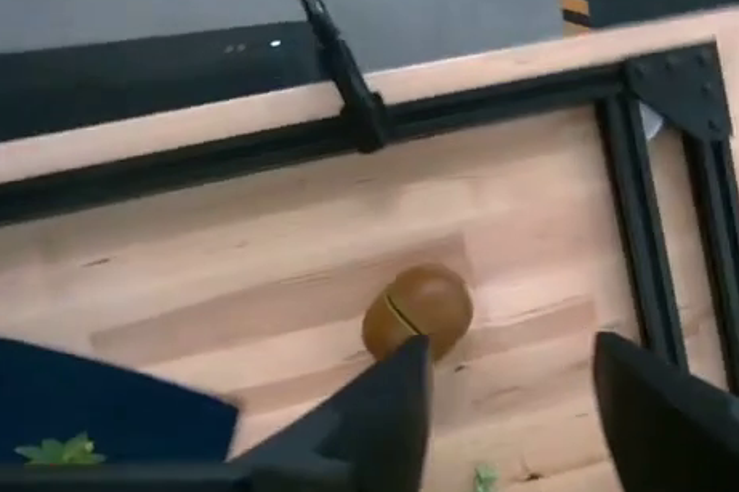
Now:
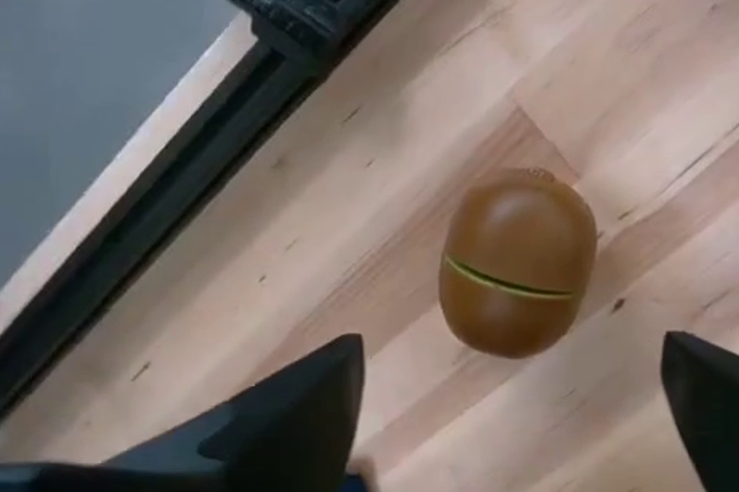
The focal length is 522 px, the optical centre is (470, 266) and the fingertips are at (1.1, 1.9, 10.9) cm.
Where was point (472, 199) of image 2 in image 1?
[416, 270]
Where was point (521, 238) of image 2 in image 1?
[436, 307]
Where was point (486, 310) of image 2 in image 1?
[397, 337]
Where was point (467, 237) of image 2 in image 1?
[405, 291]
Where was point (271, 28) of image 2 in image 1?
[353, 116]
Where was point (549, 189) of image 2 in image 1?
[459, 287]
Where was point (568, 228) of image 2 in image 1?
[460, 314]
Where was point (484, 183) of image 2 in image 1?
[429, 267]
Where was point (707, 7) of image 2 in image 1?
[575, 235]
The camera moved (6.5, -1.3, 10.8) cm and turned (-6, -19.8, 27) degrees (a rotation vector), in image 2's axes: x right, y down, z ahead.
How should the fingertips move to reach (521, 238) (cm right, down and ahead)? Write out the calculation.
Same point in image 1: (436, 307)
Lens distortion: small
Corrected for the turn = (436, 307) rotated by (6, 19.8, -27) degrees = (624, 222)
Disparity in x = 624 - 521 = 103 px
Pixels from centre = 624 - 470 = 154 px
Depth = (focal length · move right - pixels from centre · move ahead) / disparity = (522 · 6.5 - 154 · 10.8) / 103 = (3393 - 1663.2) / 103 = 1729.8 / 103 = 16.8 cm
Right of the camera = (x - centre x) · depth / focal length = (521 - 470) · 16.8 / 522 = 1.6 cm
Down from the camera = (y - centre y) · depth / focal length = (238 - 266) · 16.8 / 522 = -0.9 cm
Offset = (right, down, depth) - fingertips = (1.6, -0.9, 16.8) - (1.1, 1.9, 10.9) = (0.5, -2.8, 5.9) cm
Would closing now pinch that exact spot? no
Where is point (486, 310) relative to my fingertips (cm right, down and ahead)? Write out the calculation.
Same point in image 1: (397, 337)
Lens distortion: small
Corrected for the turn = (397, 337) rotated by (6, 19.8, -27) degrees = (601, 267)
Disparity in x = 601 - 486 = 115 px
Pixels from centre = 601 - 470 = 131 px
Depth = (focal length · move right - pixels from centre · move ahead) / disparity = (522 · 6.5 - 131 · 10.8) / 115 = (3393 - 1414.8) / 115 = 1978.2 / 115 = 17.2 cm
Right of the camera = (x - centre x) · depth / focal length = (486 - 470) · 17.2 / 522 = 0.5 cm
Down from the camera = (y - centre y) · depth / focal length = (310 - 266) · 17.2 / 522 = 1.4 cm
Offset = (right, down, depth) - fingertips = (0.5, 1.4, 17.2) - (1.1, 1.9, 10.9) = (-0.6, -0.5, 6.3) cm
Would closing now pinch that exact spot? no
